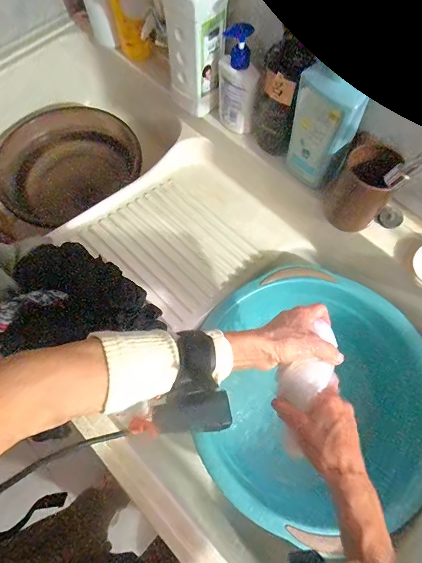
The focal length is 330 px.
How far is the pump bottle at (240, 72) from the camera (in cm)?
54.2
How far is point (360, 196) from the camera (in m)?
0.46
